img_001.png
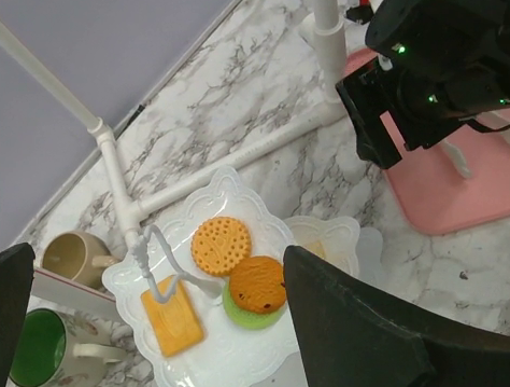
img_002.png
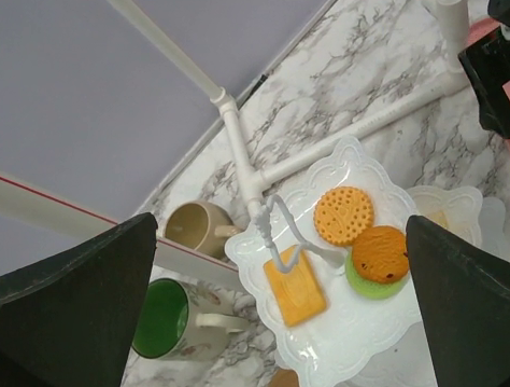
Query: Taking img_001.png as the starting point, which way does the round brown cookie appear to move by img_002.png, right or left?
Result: Right.
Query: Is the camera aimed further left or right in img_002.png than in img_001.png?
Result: Left.
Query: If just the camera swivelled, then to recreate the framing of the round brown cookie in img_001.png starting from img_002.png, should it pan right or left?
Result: Right.
